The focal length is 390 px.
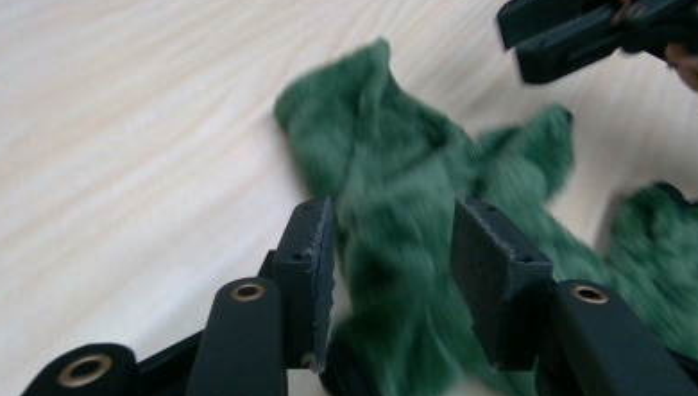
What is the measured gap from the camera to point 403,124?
0.208 m

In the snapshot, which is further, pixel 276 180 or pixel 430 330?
pixel 276 180

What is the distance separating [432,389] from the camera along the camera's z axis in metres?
0.159

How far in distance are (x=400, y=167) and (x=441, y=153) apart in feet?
0.070

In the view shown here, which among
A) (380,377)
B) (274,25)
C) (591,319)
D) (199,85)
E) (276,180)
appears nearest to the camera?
(591,319)

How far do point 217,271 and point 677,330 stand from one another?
234mm

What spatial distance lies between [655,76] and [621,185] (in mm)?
153

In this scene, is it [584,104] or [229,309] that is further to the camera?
[584,104]

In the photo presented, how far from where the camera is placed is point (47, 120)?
0.217 meters

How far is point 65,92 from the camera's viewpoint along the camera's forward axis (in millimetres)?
230

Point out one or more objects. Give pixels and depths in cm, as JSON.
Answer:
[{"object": "cloth", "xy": [401, 196], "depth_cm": 17.1}]

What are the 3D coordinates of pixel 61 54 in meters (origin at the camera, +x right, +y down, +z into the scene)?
(-0.178, -0.089, 0.246)

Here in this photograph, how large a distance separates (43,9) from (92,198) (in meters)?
0.162

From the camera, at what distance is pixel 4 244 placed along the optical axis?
6.97 inches

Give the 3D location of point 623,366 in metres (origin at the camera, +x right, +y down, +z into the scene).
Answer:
(0.038, 0.023, 0.051)

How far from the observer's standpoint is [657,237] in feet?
0.720

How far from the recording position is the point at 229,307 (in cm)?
6.6

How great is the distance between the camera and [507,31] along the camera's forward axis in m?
0.202
